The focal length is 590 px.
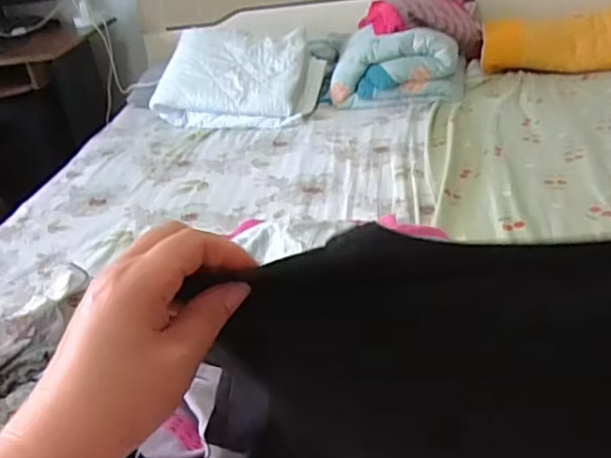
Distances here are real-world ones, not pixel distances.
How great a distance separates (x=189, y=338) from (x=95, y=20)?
2274mm

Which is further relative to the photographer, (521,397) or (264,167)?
(264,167)

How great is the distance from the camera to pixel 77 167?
168.7 centimetres

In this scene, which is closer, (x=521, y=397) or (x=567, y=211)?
(x=521, y=397)

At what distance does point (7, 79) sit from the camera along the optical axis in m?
1.968

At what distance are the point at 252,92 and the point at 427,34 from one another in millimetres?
533

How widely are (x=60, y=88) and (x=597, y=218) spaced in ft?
5.809

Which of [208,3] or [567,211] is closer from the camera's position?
[567,211]

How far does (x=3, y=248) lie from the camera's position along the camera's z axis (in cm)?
130.1

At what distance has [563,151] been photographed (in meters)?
1.356

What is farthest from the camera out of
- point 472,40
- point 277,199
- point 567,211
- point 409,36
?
point 472,40

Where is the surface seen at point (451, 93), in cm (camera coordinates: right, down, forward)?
(42.8, -39.6, 171.8)

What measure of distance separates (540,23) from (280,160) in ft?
3.292

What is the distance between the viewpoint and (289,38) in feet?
6.134

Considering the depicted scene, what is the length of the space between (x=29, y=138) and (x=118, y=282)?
6.811 feet

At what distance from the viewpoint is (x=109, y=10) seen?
89.38 inches

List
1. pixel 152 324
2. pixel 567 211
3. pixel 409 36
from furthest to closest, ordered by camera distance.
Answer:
1. pixel 409 36
2. pixel 567 211
3. pixel 152 324

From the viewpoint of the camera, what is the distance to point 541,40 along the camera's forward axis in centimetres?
184.7

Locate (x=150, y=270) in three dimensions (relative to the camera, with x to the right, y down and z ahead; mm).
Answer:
(-71, 19, 269)

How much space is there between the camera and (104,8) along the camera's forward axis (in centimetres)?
225.6

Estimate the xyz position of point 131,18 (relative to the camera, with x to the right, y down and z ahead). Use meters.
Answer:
(-0.681, -0.826, 2.305)

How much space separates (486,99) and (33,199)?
1.258 meters

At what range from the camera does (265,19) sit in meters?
2.077
